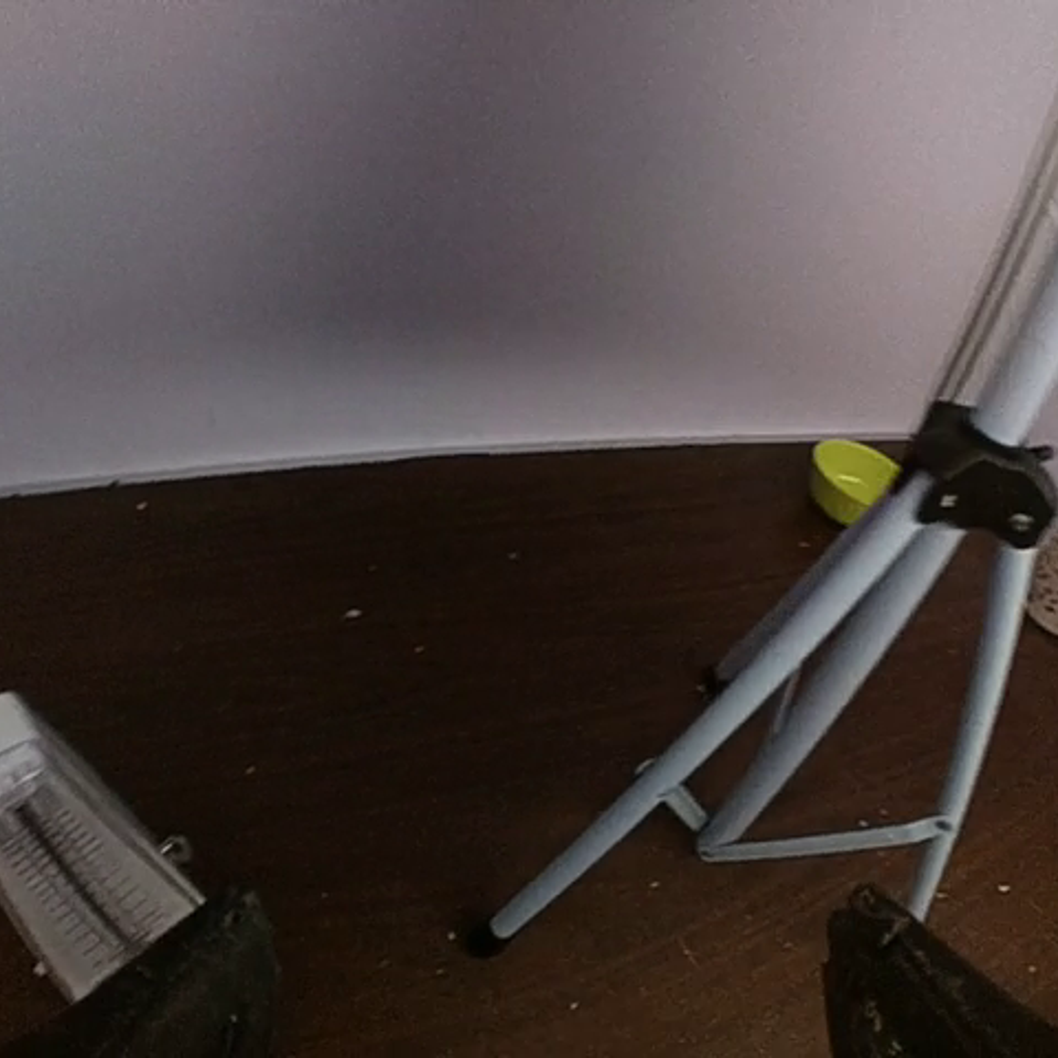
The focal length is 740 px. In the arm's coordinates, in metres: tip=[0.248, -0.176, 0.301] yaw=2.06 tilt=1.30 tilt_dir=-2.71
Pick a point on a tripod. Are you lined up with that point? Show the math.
Tripod: pixel (973, 474)
Where the gripper would land if it went straight down: below the image
Error right in the image ~ 0.130 m
Error up in the image ~ 0.135 m
Image right, in the arm's axes = (cos(yaw), sin(yaw)) = (cos(2.06), sin(2.06)) = (-0.470, 0.883)
Image up, in the arm's axes = (-sin(yaw), cos(yaw)) = (-0.883, -0.470)
Move = error right * image right + error up * image up = 0.130 * (-0.470, 0.883) + 0.135 * (-0.883, -0.470) = (-0.180, 0.051) m
Goal = tip + move = (0.248, -0.176) + (-0.180, 0.051) = (0.068, -0.125) m
Distance to move = sqrt((-0.180)**2 + 0.051**2) = 0.187 m
Lined up (within 0.02 m)? 0.187 >= 0.02, so no
